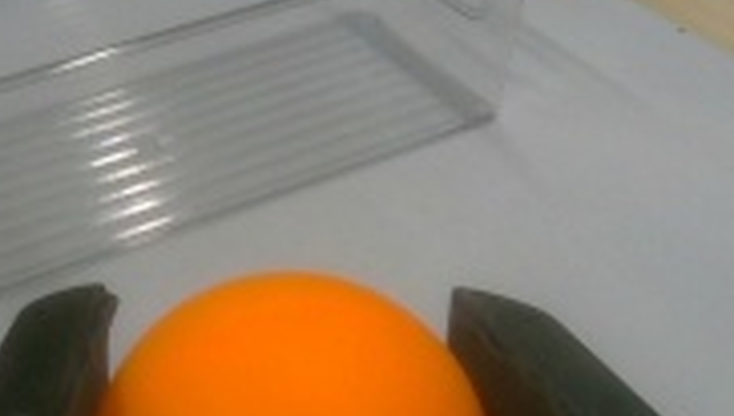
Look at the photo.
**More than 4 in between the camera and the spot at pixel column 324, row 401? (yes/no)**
No.

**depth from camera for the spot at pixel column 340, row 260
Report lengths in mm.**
284 mm.

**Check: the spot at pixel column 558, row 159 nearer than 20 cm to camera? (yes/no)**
No.

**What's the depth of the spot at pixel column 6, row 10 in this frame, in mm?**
304 mm.

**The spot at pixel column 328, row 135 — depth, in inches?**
12.1 in.

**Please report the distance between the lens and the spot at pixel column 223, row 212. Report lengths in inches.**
11.7 in.

